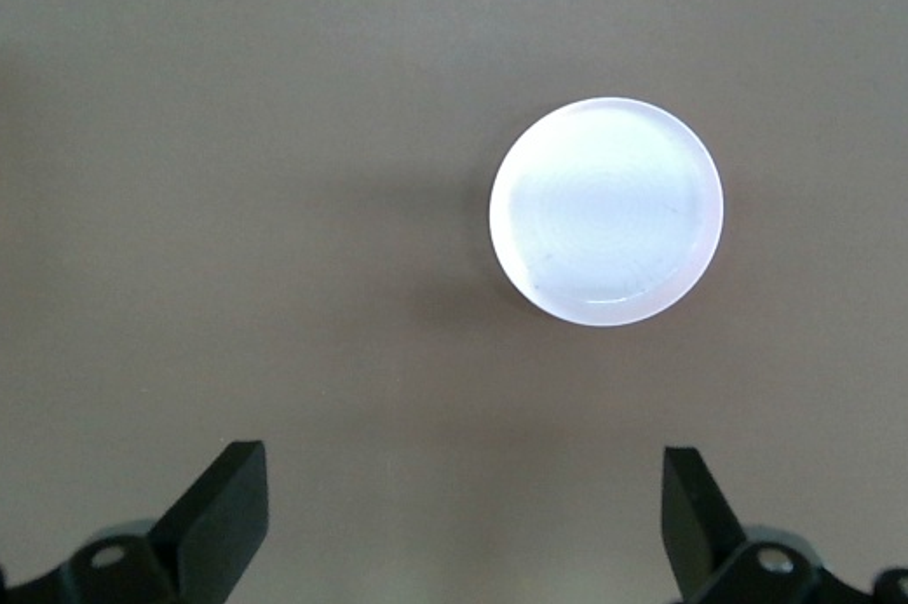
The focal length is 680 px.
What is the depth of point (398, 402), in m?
0.584
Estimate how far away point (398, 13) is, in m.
0.516
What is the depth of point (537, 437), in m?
0.592
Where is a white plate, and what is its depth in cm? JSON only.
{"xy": [605, 192], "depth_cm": 54.4}
